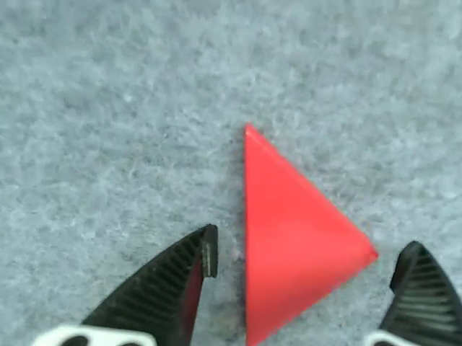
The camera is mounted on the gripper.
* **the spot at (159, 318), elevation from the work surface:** 4.4 cm
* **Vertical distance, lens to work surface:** 10.6 cm
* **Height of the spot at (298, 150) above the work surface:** 0.0 cm
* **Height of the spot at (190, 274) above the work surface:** 2.7 cm
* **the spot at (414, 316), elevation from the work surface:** 4.5 cm
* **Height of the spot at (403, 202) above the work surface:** 0.0 cm
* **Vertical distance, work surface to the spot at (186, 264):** 2.2 cm
